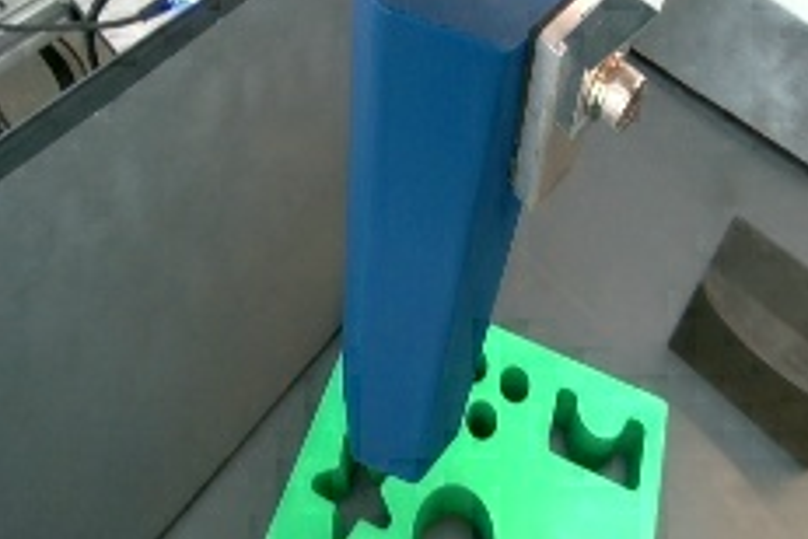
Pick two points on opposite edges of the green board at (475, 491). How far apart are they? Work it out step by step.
Physical size: about 24.4 cm
Endpoints: (288, 491), (659, 491)
Size in the image = 659 - 288 = 371 px
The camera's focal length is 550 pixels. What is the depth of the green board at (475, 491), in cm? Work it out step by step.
Depth = focal length * physical size / size in the image = 550 * 24.4 / 371 = 36.2 cm
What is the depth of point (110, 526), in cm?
37.2
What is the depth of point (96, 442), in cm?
36.8
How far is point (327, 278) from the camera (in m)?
0.458
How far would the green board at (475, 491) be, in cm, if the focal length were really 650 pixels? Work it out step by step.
Depth = focal length * physical size / size in the image = 650 * 24.4 / 371 = 42.7 cm
